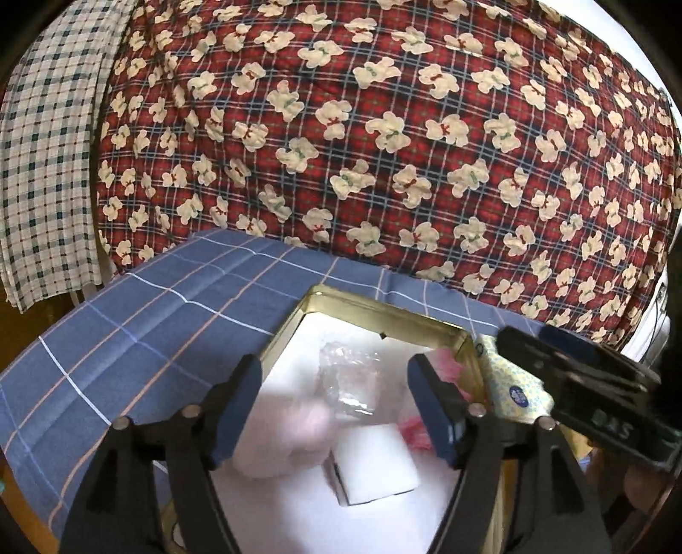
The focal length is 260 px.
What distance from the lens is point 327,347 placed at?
0.885 ft

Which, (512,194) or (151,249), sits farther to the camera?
(151,249)

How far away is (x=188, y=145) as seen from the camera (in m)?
0.461

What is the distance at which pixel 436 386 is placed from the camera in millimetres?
87

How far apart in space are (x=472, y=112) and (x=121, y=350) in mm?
583

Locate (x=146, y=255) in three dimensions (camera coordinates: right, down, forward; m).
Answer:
(-0.527, -0.103, 0.593)

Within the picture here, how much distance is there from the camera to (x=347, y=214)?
453 mm

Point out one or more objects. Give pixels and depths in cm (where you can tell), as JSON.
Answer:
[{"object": "clear plastic bag", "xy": [348, 384]}, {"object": "blue checked cloth", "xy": [149, 324], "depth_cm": 23.9}, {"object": "open gold tin", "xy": [384, 309], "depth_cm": 29.4}, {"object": "white block", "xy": [375, 469], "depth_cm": 14.1}]

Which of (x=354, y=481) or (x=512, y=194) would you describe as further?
(x=512, y=194)

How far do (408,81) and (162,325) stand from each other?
49.9cm

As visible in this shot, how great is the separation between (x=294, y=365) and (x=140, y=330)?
177 mm

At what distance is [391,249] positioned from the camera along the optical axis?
0.474 metres

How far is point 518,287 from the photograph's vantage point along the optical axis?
0.461m

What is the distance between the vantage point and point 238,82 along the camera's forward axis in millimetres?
350

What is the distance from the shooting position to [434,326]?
28.5cm

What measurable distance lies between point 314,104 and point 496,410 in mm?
492

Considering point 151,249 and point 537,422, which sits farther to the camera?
point 151,249

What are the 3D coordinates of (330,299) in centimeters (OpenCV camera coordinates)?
(-0.3, 0.9, 30.2)
